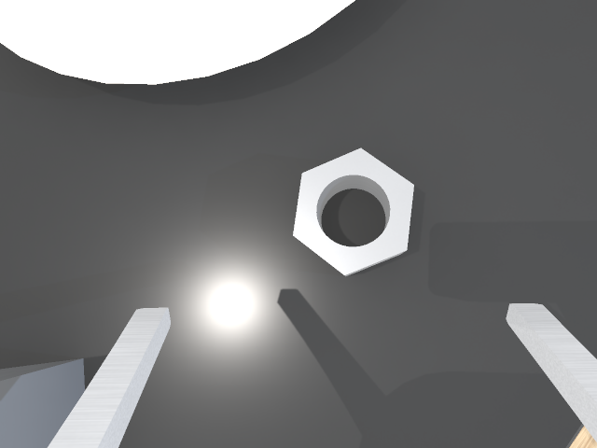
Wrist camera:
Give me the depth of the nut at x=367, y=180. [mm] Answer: 142
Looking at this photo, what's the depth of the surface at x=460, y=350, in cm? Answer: 14.5
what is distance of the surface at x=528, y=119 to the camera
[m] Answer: 0.154
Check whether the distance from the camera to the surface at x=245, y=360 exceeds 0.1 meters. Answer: yes
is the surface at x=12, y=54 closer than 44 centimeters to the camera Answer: yes
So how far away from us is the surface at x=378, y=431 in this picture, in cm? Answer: 14.5
